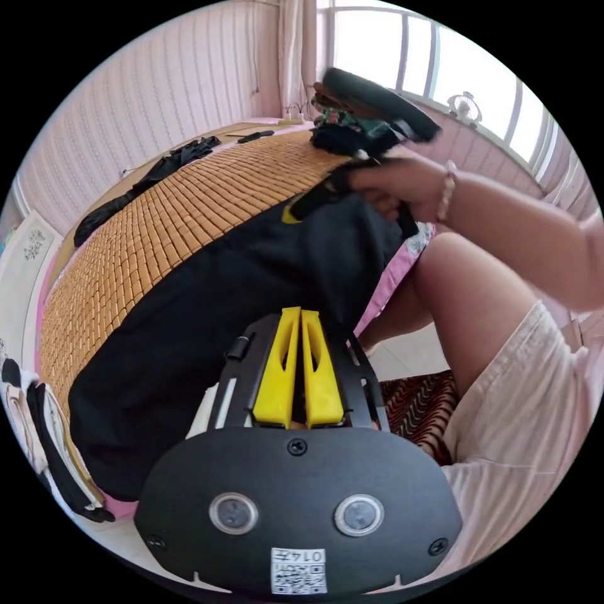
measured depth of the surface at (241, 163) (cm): 53.9
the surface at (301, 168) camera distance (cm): 49.0
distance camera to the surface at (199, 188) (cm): 46.0
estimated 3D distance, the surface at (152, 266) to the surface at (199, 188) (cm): 35.2
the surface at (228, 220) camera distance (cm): 36.6
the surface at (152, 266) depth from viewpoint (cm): 30.6
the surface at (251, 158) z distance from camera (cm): 55.8
